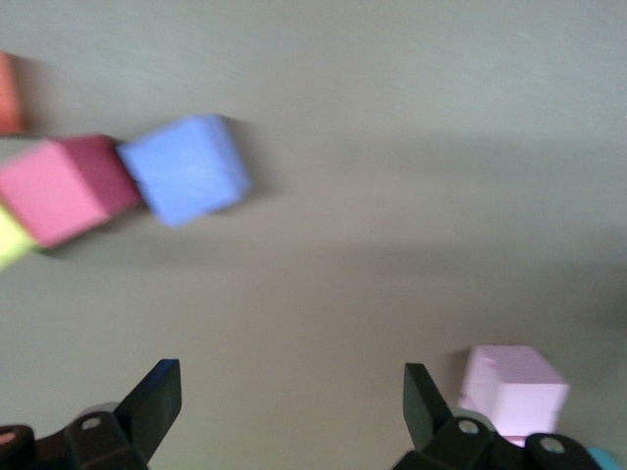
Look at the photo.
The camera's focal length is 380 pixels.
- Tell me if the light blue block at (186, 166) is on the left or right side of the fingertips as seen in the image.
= left
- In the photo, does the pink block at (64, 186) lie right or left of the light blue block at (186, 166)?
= left
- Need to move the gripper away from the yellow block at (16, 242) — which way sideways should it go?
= right
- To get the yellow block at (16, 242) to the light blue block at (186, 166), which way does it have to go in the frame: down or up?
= up
